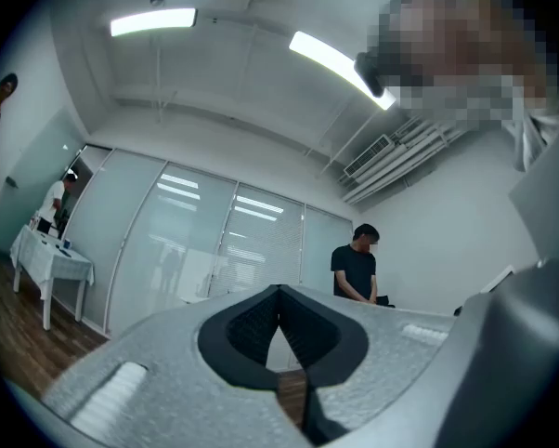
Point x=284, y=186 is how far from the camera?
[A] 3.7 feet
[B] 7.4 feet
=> B
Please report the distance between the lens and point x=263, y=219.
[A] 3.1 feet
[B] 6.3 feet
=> B
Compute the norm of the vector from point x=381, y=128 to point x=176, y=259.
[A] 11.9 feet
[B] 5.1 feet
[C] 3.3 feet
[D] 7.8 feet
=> A
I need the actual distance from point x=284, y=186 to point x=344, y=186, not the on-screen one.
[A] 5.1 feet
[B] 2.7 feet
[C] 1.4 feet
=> A
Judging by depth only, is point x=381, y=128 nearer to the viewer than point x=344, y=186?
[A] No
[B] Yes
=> B
